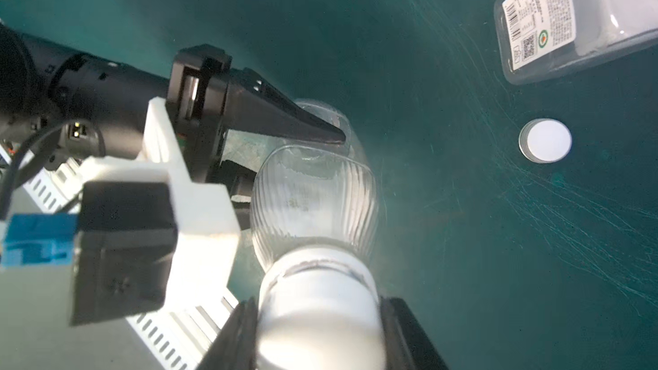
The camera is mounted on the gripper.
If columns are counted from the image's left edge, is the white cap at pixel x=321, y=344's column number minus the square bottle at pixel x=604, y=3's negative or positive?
negative
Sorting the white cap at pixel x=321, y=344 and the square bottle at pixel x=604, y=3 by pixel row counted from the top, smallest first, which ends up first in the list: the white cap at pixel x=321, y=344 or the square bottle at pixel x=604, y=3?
the square bottle
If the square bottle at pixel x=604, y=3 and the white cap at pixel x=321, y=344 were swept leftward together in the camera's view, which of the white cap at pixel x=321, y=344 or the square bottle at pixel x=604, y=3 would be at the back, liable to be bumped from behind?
the square bottle
